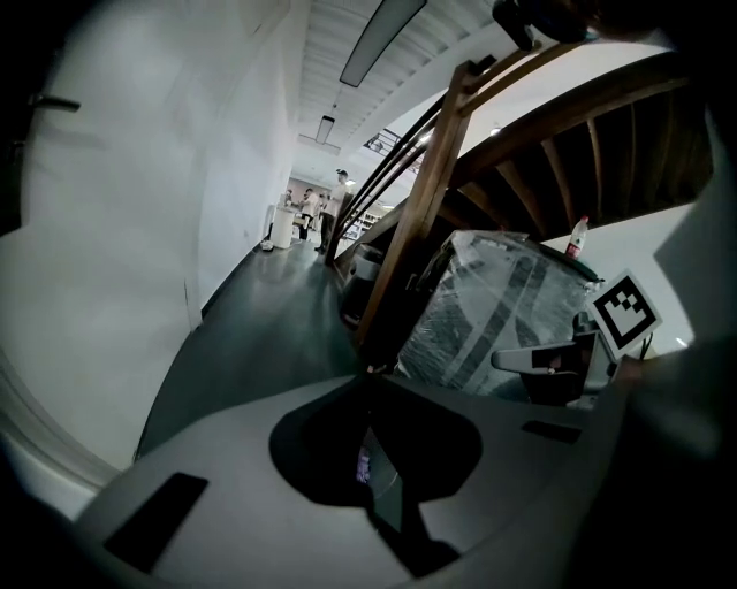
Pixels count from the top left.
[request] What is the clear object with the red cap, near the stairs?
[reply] It is a plastic bottle.
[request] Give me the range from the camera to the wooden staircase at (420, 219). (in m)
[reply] approx. 0.97m
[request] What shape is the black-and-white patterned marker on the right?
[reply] It is square.
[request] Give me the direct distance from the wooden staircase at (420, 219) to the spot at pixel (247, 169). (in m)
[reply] approx. 1.54m
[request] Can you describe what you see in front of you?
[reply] I see a corridor with a dark floor and a white wall on the left, a wooden staircase and a large plastic-wrapped object on the right, people in the background, and part of a gripper in the foreground.
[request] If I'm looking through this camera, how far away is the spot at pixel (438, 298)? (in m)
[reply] approx. 0.73m
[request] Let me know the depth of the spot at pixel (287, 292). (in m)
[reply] approx. 1.73m
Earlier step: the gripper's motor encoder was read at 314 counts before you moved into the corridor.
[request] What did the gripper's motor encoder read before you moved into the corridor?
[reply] It read 314 counts.
